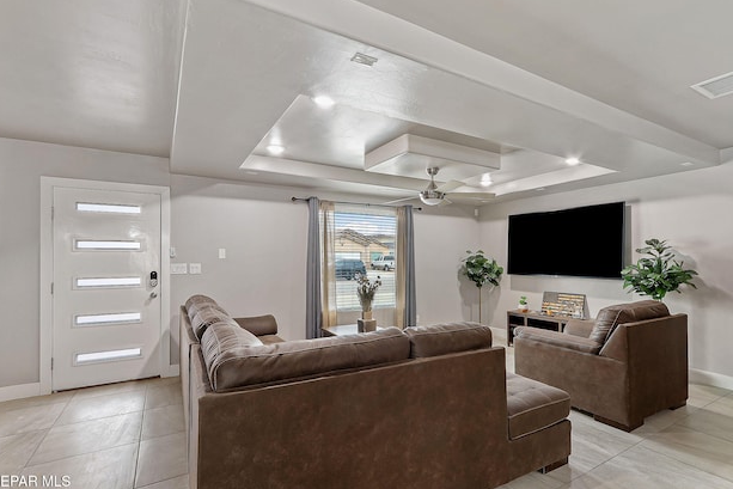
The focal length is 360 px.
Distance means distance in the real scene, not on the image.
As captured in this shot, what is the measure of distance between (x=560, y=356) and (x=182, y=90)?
3.64 meters

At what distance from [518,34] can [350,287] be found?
430 cm

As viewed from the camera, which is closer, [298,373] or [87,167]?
[298,373]

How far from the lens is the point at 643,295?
14.9 ft

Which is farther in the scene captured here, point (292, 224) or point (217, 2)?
point (292, 224)

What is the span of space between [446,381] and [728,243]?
407 cm

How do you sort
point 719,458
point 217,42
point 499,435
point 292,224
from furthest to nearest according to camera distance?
1. point 292,224
2. point 719,458
3. point 499,435
4. point 217,42

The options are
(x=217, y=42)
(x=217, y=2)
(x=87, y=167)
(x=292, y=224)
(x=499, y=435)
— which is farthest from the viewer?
(x=292, y=224)

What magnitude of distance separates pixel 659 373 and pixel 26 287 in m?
6.07

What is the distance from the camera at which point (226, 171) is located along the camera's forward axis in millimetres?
4273

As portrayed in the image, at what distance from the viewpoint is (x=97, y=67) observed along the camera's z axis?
232cm

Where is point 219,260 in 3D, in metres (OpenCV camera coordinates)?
(-1.91, 0.21, 4.65)

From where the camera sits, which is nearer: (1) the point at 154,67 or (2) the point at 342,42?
(2) the point at 342,42

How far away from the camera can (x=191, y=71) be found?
6.42 feet

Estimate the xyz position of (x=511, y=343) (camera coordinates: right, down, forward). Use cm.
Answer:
(237, 163, 579)

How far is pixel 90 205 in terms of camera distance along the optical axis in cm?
396

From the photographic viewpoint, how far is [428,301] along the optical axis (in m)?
6.38

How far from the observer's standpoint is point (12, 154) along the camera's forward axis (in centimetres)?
362

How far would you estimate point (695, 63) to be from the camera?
7.36 ft

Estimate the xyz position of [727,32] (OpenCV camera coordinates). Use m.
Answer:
(1.98, -1.16, 1.95)

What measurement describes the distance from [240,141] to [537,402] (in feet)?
10.0

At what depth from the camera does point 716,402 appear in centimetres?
342

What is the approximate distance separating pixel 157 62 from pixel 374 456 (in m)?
2.61
